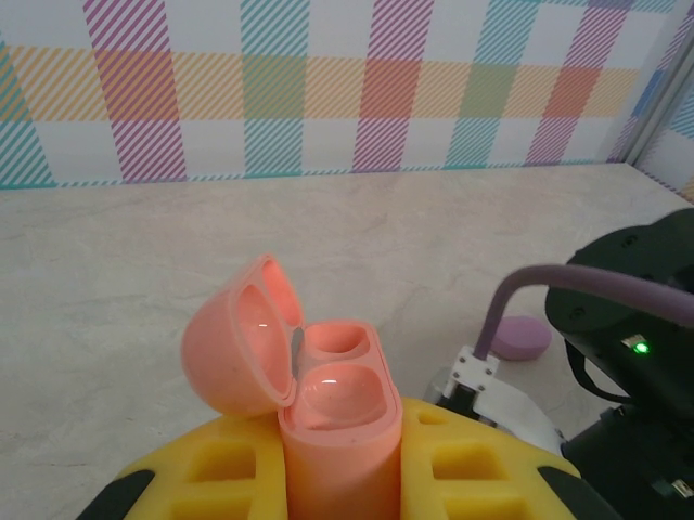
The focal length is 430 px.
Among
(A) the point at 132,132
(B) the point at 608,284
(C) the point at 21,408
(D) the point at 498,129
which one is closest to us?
(B) the point at 608,284

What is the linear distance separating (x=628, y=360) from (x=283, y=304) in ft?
0.451

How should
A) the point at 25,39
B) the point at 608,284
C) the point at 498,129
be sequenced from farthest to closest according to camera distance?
the point at 498,129, the point at 25,39, the point at 608,284

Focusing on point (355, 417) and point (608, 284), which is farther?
point (608, 284)

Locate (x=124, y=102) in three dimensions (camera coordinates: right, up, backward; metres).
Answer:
(-0.281, 0.207, -0.548)

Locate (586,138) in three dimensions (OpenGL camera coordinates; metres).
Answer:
(0.479, 0.241, -0.825)

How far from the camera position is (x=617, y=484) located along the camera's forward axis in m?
0.192

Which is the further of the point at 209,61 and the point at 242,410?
the point at 209,61

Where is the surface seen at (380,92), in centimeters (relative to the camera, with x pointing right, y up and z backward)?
(5.9, 25.6, -64.2)

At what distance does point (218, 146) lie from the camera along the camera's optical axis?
0.622 metres

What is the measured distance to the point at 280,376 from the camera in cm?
7.5

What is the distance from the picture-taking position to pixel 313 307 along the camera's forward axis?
447 millimetres

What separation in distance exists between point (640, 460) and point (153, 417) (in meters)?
0.320

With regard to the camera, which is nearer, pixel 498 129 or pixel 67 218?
pixel 67 218

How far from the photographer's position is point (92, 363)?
366mm

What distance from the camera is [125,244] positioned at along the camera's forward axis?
49.0 cm

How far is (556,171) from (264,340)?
2.724ft

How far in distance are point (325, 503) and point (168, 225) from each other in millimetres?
512

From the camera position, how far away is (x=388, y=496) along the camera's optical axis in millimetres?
68

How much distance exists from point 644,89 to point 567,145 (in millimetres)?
166

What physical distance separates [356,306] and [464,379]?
0.245 metres

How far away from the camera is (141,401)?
0.345 metres

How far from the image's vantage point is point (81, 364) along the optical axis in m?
0.364
